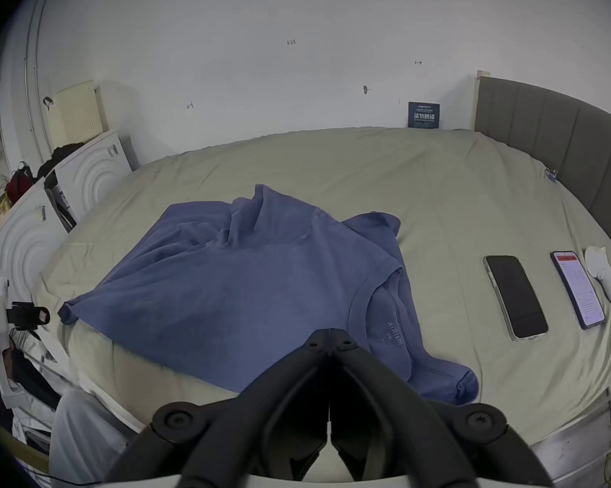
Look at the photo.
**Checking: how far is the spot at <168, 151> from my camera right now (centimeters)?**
122.2 centimeters

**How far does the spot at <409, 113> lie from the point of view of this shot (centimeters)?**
90.8 centimeters

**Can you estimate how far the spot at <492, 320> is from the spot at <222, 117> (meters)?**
1.378 meters

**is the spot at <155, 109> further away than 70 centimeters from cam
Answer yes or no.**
Yes

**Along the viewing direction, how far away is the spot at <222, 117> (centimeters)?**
105.4 centimeters

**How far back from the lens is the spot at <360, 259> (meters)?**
0.270 meters

